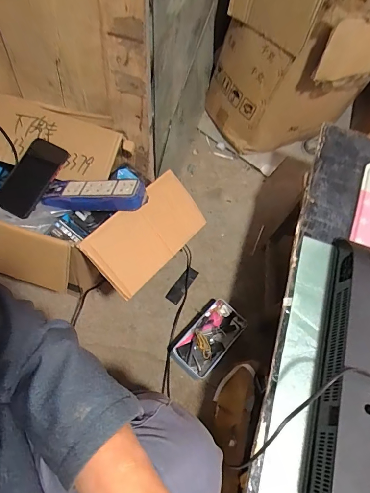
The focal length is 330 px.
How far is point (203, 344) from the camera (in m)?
0.803
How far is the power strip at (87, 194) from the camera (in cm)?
62.5
